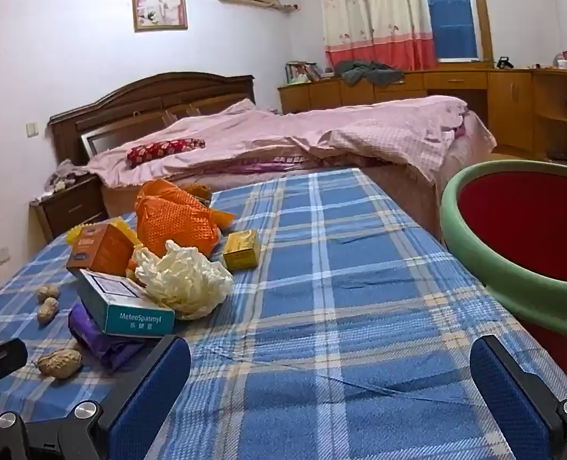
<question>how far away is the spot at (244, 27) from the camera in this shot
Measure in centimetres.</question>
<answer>Depth: 308.4 centimetres.</answer>
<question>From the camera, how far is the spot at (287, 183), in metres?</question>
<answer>It's about 0.493 metres away.</answer>
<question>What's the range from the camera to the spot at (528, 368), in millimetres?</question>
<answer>Roughly 113 millimetres.</answer>
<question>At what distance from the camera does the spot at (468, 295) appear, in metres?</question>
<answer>0.175 metres.</answer>
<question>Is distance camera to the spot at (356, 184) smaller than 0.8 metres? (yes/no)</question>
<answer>yes</answer>
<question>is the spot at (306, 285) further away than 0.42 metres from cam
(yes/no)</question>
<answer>no</answer>
